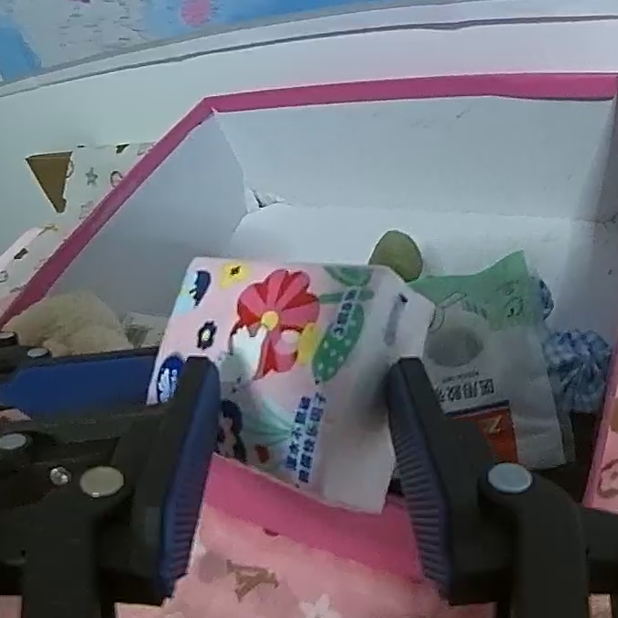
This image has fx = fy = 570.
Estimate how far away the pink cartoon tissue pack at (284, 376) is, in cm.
13.1
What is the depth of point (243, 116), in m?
0.401
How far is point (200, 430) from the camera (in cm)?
9.6
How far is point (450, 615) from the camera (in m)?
0.188
